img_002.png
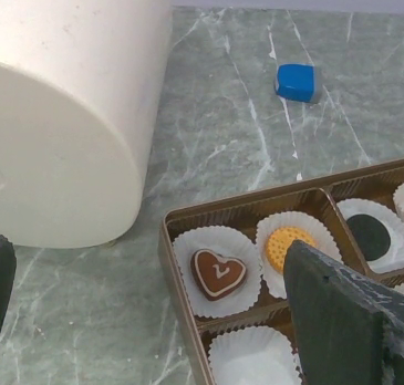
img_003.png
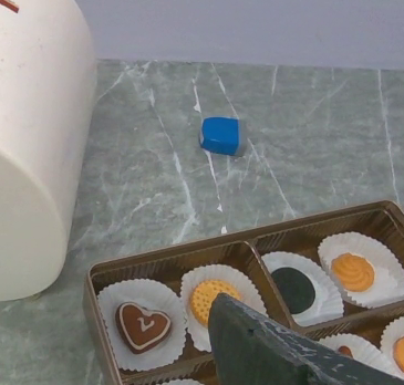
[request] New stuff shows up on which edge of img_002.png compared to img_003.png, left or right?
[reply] Left.
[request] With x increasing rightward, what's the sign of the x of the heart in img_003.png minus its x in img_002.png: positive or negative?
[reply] Negative.
